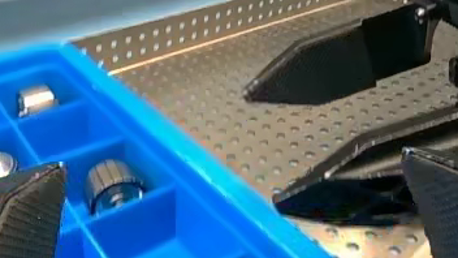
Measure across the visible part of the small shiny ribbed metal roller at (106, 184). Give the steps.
Physical span ≈ 2.8 cm
Endpoints: (84, 192), (136, 175)
Span in the image = √((136 - 84)² + (192 - 175)²) = 55 px
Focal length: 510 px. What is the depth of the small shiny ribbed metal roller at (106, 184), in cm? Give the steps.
Distance = focal length · physical span / span in the image = 510 · 2.8 / 55 = 26.0 cm
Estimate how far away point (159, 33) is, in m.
0.49
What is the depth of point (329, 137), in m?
0.38
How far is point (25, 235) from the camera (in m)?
0.08
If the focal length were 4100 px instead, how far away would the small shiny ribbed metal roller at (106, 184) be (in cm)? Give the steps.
Distance = focal length · physical span / span in the image = 4100 · 2.8 / 55 = 208.7 cm
